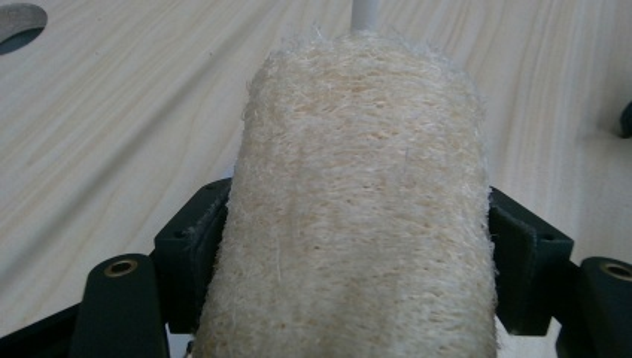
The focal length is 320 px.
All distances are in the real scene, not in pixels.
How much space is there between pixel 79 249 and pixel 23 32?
0.183 meters

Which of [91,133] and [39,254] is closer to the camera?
[39,254]

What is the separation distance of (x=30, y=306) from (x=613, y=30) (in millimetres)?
327

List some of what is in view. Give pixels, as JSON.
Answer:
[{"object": "pale loofah sponge", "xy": [358, 194]}]

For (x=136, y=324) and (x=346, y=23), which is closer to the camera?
(x=136, y=324)

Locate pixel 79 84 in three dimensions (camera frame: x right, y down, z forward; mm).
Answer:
(-131, -53, 179)

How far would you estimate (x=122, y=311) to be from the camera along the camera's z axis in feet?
0.174

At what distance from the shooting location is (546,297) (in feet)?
0.222

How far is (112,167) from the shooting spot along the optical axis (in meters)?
0.153

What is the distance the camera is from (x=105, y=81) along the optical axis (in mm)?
179

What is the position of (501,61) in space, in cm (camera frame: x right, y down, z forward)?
(10.7, -6.6, 18.3)

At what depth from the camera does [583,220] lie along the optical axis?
0.138 m

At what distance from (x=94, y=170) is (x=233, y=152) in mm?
66

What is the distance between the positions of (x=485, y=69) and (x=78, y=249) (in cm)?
22.1

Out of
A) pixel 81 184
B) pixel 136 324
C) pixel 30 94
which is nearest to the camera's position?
pixel 136 324

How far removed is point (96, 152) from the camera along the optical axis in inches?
6.19

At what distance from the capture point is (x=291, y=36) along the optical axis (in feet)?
0.636

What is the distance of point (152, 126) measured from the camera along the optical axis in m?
0.165
